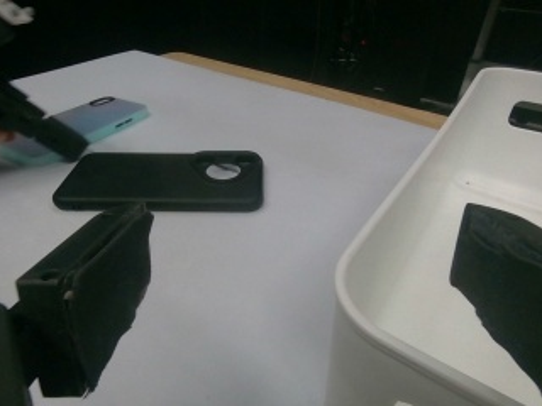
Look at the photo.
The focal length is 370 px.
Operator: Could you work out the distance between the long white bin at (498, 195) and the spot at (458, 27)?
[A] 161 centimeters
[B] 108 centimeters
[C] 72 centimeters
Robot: A
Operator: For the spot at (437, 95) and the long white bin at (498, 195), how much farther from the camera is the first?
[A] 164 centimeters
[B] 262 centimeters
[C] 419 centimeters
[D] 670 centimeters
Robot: A
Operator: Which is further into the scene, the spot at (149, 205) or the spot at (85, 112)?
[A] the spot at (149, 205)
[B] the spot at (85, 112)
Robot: B
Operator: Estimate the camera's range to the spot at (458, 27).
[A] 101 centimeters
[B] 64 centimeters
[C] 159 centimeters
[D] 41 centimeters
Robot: C
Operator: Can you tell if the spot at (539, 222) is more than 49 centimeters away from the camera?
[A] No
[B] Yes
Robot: A
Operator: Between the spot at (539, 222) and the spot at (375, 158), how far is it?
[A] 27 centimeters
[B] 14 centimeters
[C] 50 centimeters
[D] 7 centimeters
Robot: B
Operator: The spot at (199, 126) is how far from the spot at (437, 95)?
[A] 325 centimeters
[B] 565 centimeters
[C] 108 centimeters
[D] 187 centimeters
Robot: D
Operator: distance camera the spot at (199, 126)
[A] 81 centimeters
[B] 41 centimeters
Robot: B
